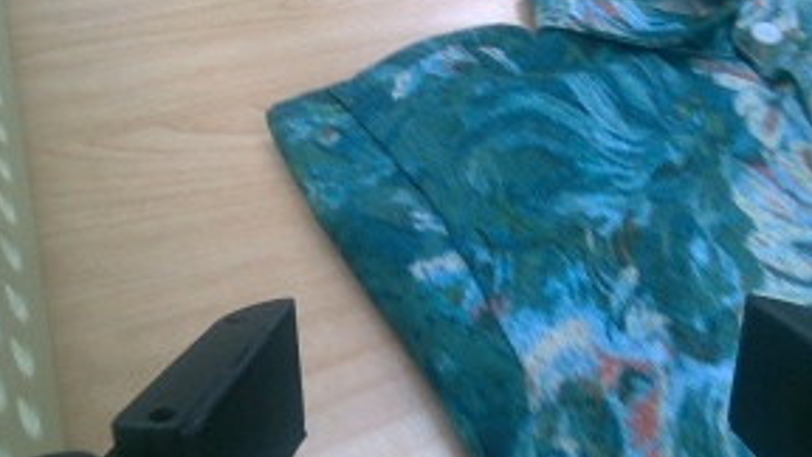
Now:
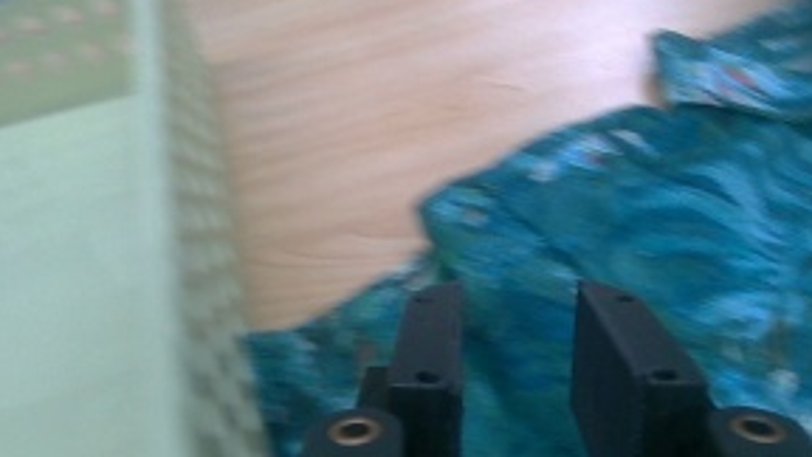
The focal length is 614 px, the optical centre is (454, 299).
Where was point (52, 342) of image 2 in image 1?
out of view
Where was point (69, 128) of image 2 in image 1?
out of view
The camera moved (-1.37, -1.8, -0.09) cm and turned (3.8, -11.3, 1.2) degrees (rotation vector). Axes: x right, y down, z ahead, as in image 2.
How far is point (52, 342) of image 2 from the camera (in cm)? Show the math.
Match in image 1: out of view, so can't triangulate
Depth by eye ≈ 20.7 cm
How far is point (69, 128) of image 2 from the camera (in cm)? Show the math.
Match in image 1: out of view, so can't triangulate
Depth by eye ≈ 26.2 cm
